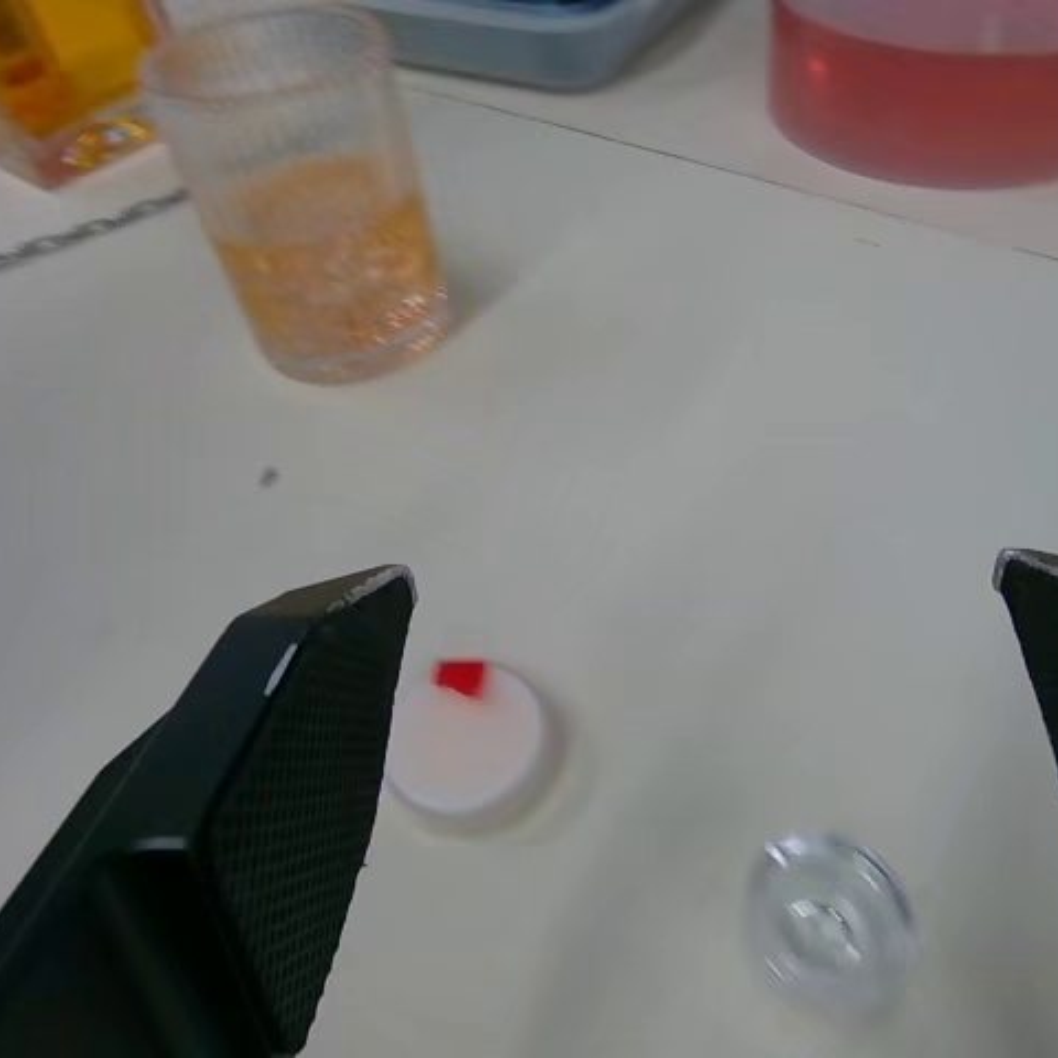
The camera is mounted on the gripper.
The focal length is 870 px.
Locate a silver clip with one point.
This image doesn't seem to have a silver clip in it.
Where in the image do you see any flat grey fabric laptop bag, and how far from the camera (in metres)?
No flat grey fabric laptop bag in view, so I can't say.
Where in the image can you see any cap?
column 463, row 746
